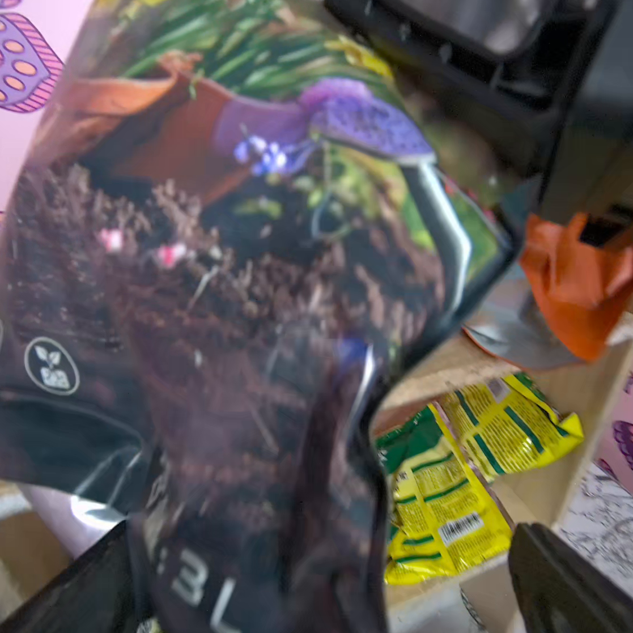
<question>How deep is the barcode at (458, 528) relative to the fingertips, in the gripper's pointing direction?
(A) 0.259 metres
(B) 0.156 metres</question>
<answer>B</answer>
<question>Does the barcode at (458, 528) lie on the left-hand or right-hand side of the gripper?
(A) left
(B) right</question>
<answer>B</answer>
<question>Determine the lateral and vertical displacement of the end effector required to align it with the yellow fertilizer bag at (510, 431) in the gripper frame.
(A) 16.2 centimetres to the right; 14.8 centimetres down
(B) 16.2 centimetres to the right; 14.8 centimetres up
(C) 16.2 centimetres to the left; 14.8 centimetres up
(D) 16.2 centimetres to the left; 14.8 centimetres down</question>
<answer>A</answer>
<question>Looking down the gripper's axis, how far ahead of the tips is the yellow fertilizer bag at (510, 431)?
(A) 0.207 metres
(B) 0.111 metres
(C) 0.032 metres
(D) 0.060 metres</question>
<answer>A</answer>
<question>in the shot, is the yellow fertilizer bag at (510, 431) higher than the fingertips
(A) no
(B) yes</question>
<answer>B</answer>
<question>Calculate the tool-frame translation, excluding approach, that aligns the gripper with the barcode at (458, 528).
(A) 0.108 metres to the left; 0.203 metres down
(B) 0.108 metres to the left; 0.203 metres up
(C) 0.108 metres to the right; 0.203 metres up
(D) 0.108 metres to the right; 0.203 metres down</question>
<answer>D</answer>
